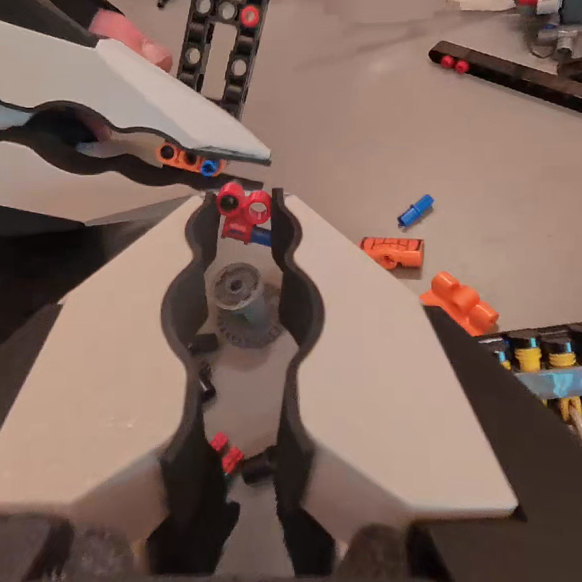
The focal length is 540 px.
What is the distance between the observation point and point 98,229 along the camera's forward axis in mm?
254

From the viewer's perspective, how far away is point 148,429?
0.072 metres

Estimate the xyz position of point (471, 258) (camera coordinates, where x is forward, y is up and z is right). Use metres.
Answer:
(0.208, 0.013, 0.066)

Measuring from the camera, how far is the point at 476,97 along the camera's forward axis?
24.8cm

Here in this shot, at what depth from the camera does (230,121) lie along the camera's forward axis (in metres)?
0.172

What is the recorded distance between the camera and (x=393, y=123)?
25.2 cm

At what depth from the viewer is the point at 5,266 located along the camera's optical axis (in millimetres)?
233

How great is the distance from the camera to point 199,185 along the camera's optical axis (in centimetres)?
17.8

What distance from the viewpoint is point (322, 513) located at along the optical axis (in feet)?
0.253

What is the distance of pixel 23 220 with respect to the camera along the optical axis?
0.187m

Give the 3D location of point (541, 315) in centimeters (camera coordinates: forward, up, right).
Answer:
(19.1, -0.7, 8.3)

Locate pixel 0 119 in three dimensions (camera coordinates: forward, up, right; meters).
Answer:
(0.187, 0.064, -0.109)
